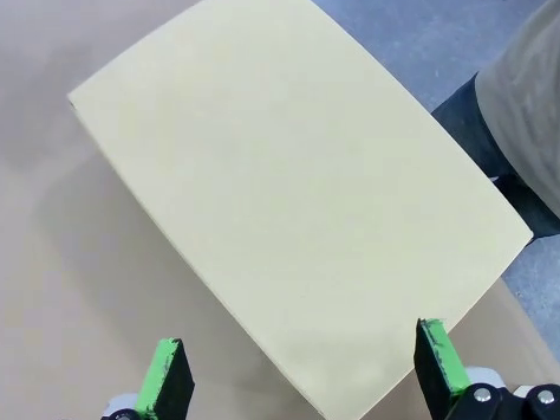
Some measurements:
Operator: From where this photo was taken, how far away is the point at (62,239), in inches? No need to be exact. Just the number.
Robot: 16
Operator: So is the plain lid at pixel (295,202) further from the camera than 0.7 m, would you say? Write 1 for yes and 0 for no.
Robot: 0
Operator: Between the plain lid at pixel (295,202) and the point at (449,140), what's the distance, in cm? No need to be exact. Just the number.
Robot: 13
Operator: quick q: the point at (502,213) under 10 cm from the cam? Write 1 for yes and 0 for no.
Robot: 0
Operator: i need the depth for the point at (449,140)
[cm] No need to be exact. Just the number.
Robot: 31
